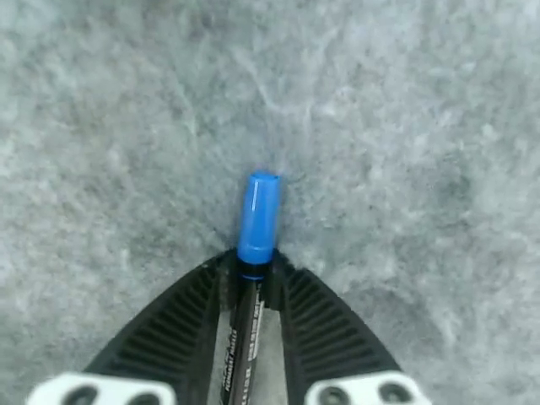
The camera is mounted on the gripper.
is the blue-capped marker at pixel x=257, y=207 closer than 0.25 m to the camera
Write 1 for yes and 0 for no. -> 1
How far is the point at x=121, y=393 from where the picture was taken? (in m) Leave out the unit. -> 0.072
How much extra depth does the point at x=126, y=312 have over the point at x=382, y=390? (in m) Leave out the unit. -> 0.049
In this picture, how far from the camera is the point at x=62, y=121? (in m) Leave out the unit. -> 0.109
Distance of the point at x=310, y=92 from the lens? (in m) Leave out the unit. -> 0.108
